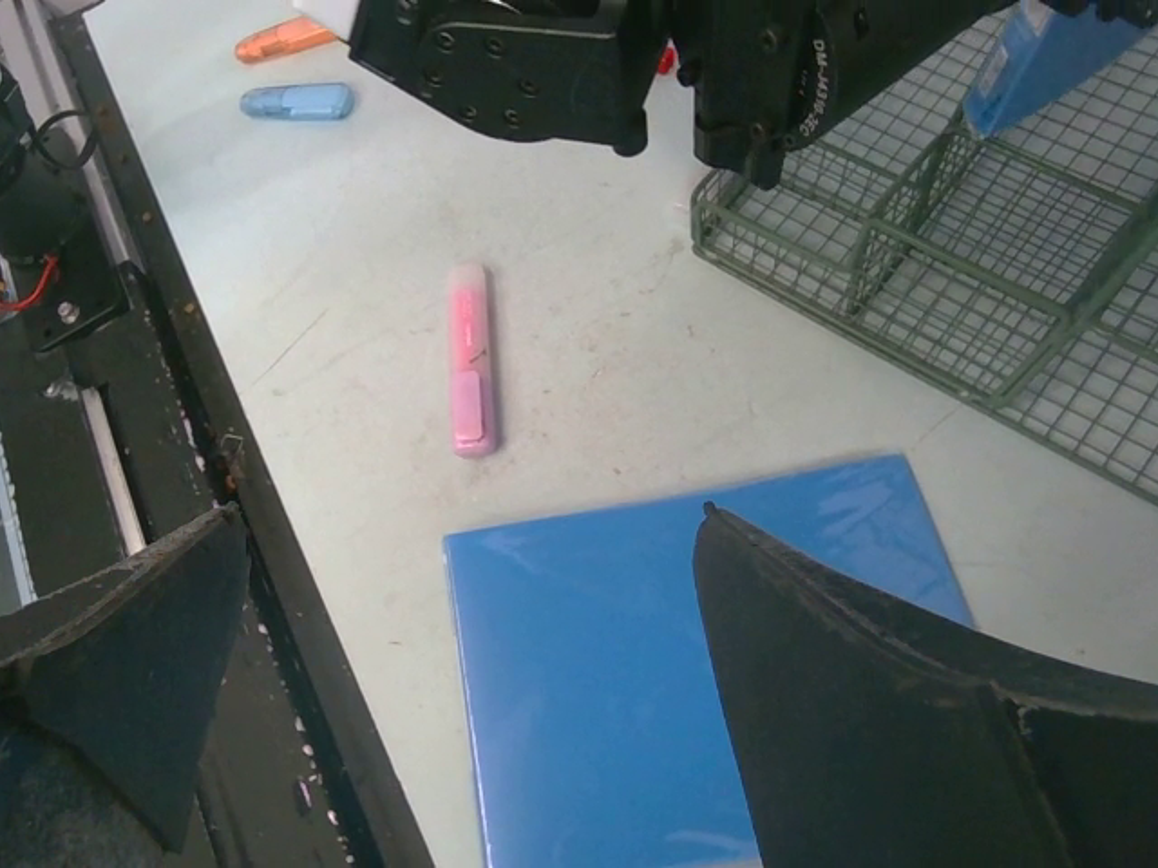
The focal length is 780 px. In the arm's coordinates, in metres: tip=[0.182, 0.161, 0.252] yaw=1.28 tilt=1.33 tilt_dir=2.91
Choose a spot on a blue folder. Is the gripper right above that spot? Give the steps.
Blue folder: at (607, 764)
Where the gripper would land: (581, 678)
Gap right in the picture ≈ 0.010 m
Gap up in the picture ≈ -0.037 m
Picture right, in the arm's axes = (cos(yaw), sin(yaw)) = (cos(1.28), sin(1.28)) = (0.287, 0.958)
Picture up, in the arm's axes = (-sin(yaw), cos(yaw)) = (-0.958, 0.287)
Move = gap right × picture right + gap up × picture up = 0.010 × (0.287, 0.958) + (-0.037) × (-0.958, 0.287) = (0.038, -0.001) m
New position = tip + move = (0.182, 0.161) + (0.038, -0.001) = (0.220, 0.160) m
Length of the move = √(0.038² + (-0.001)²) = 0.038 m
Lined up (within 0.02 m)? 0.038 ≥ 0.02, so no
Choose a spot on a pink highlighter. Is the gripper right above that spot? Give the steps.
Pink highlighter: at (473, 393)
Where the gripper would land: (581, 678)
Gap right in the picture ≈ -0.050 m
Gap up in the picture ≈ 0.149 m
Picture right, in the arm's axes = (cos(yaw), sin(yaw)) = (cos(1.28), sin(1.28)) = (0.287, 0.958)
Picture up, in the arm's axes = (-sin(yaw), cos(yaw)) = (-0.958, 0.287)
Move = gap right × picture right + gap up × picture up = -0.050 × (0.287, 0.958) + 0.149 × (-0.958, 0.287) = (-0.157, -0.005) m
New position = tip + move = (0.182, 0.161) + (-0.157, -0.005) = (0.025, 0.156) m
Length of the move = √((-0.157)² + (-0.005)²) = 0.157 m
Lined up (within 0.02 m)? 0.157 ≥ 0.02, so no
